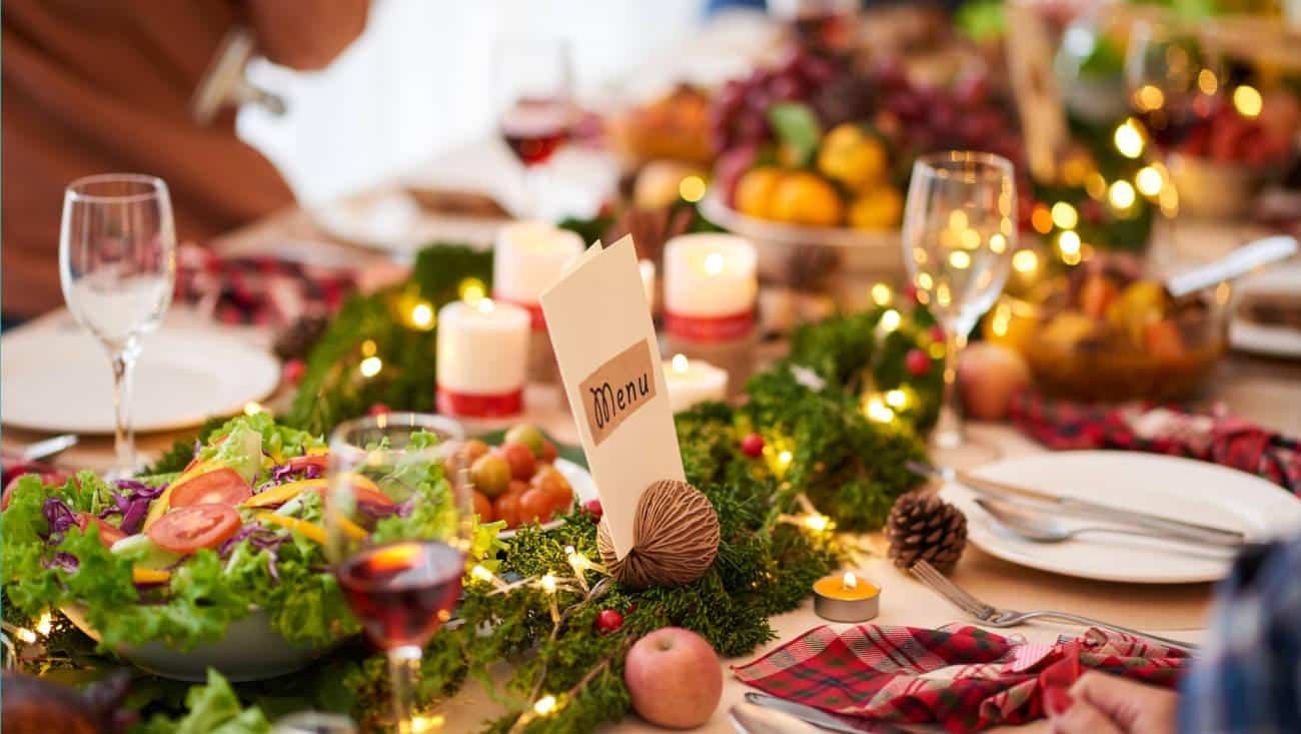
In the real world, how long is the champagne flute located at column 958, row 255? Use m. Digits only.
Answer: 0.21
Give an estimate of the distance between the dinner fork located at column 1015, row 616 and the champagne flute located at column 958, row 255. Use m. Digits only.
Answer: 0.34
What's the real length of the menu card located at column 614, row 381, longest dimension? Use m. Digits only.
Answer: 0.17
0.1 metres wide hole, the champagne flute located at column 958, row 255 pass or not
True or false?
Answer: true
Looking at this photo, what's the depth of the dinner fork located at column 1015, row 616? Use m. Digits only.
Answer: 1.27
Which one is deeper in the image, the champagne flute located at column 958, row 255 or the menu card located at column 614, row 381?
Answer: champagne flute
